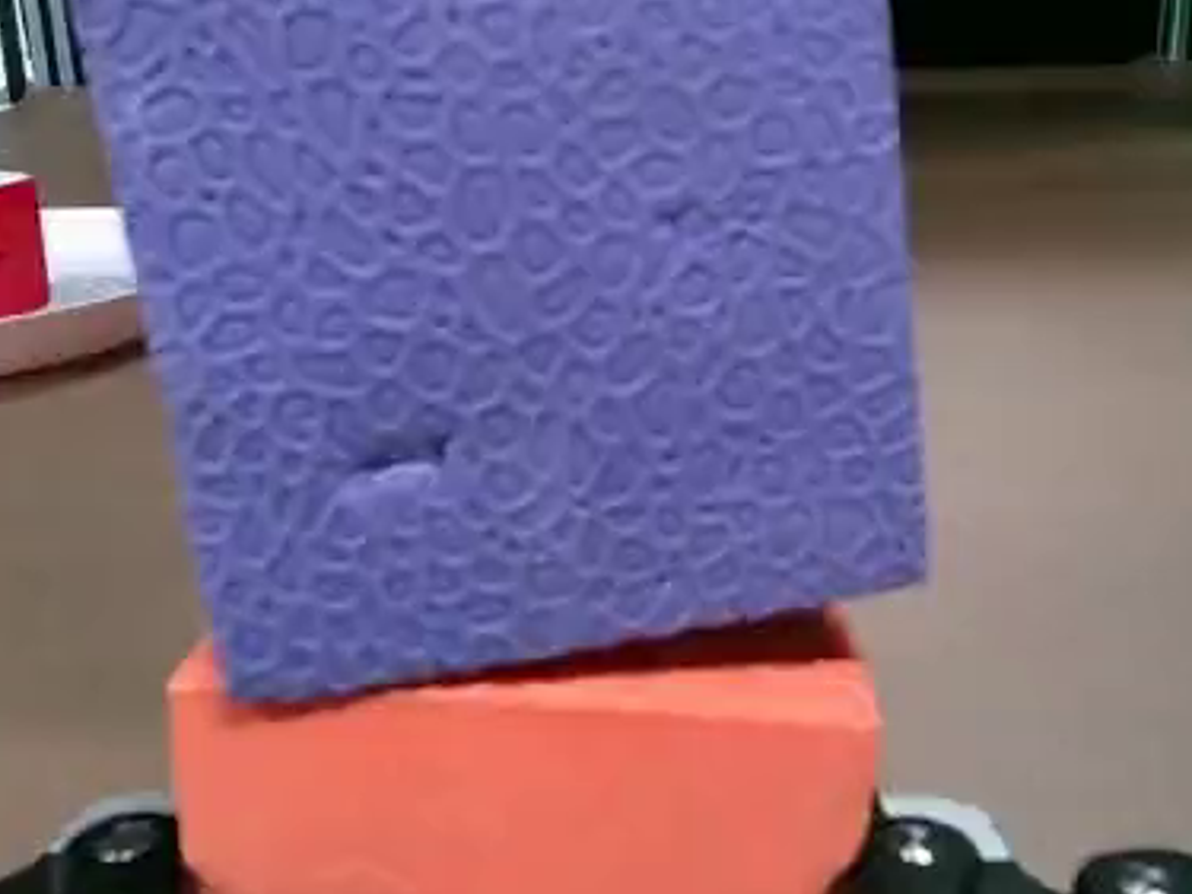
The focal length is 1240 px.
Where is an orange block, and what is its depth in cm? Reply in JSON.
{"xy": [532, 866], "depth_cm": 10.2}
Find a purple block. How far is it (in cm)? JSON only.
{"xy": [510, 189], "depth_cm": 8.8}
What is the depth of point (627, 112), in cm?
8.8
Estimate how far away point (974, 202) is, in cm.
61.8
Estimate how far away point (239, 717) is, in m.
0.10
